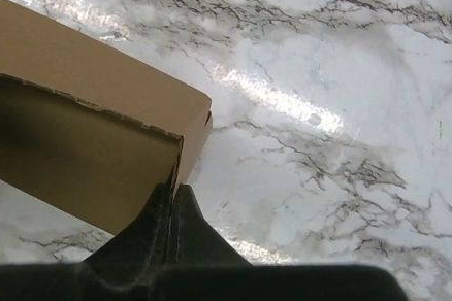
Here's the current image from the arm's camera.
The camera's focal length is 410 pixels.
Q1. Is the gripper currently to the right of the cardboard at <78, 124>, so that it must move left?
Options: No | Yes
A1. Yes

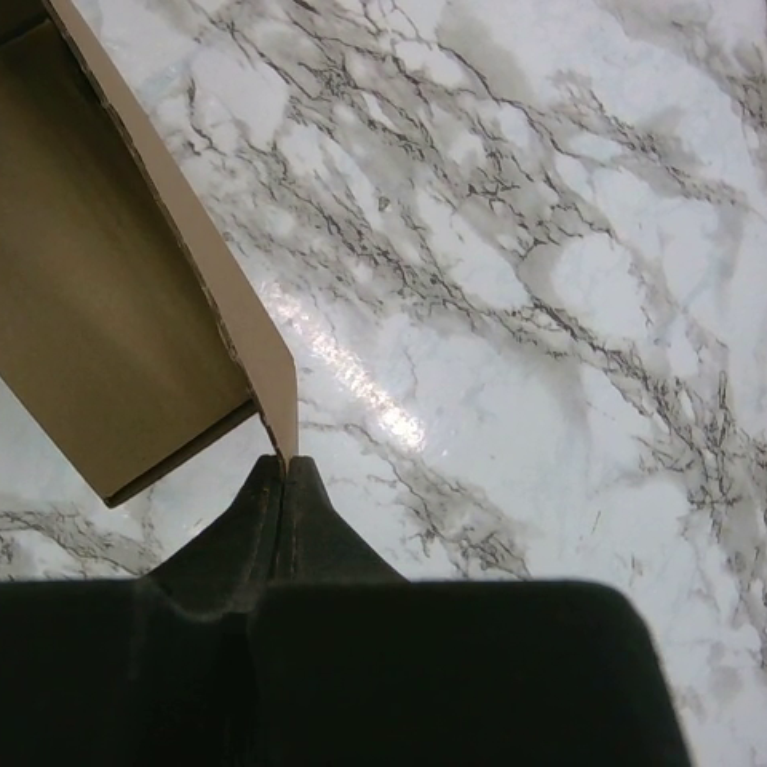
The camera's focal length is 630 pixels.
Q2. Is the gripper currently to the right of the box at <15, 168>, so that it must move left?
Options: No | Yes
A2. Yes

